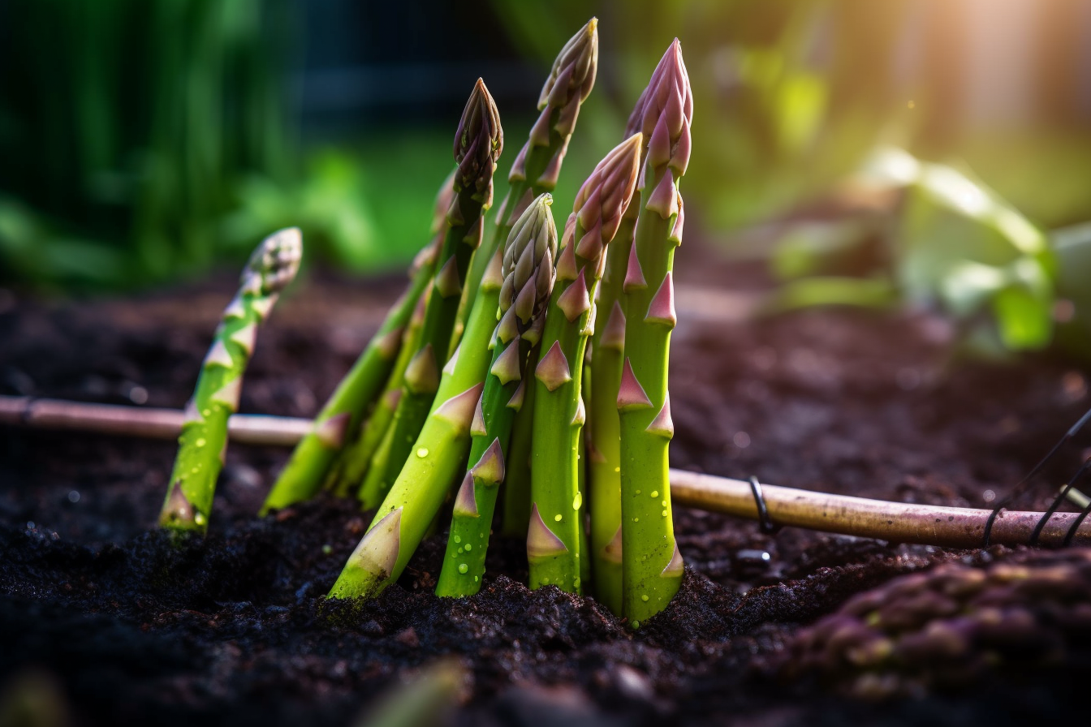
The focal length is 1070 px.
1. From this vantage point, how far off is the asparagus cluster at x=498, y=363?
~31.3 cm.
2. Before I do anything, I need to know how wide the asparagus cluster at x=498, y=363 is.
~14.3 cm.
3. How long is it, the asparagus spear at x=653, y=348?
~17.5 cm.
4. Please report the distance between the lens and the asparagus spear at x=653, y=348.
~31.8 cm.
